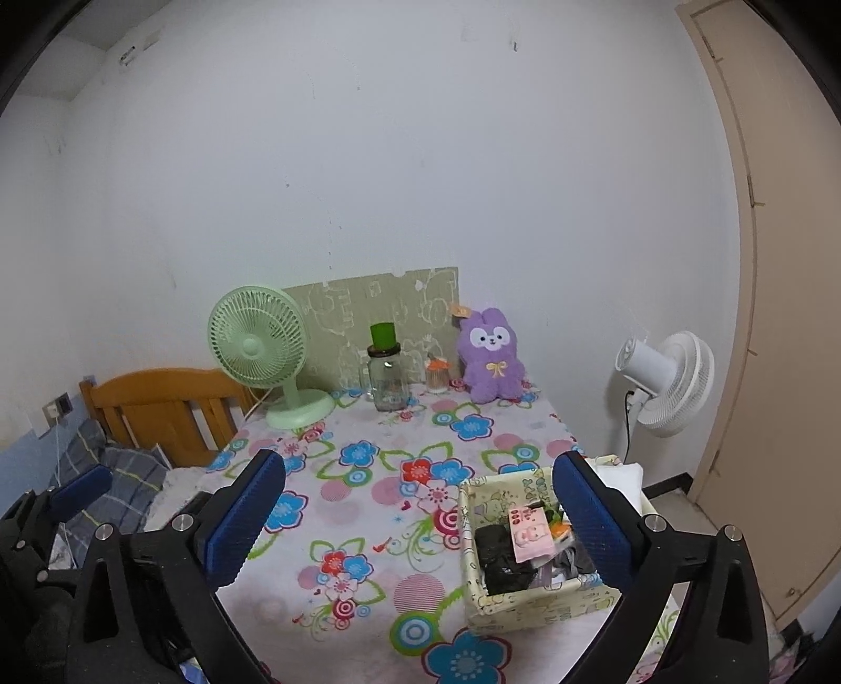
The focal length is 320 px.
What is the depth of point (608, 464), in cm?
32.3
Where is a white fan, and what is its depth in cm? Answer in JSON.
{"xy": [673, 376], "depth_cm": 62.1}
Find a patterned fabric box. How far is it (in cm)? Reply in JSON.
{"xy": [486, 500], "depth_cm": 33.7}
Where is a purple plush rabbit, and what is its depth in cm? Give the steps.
Location: (494, 371)
Edges: (464, 361), (516, 351)
Span in pixels = √((516 - 464)² + (361 - 351)²) = 53 px
Physical span ≈ 12.0 cm
Depth = focal length × physical span / span in pixels = 320 × 12.0 / 53 = 72.5 cm
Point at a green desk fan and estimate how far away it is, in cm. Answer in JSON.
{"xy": [255, 329], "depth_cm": 54.6}
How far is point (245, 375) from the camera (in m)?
0.586
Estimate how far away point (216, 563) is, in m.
0.058
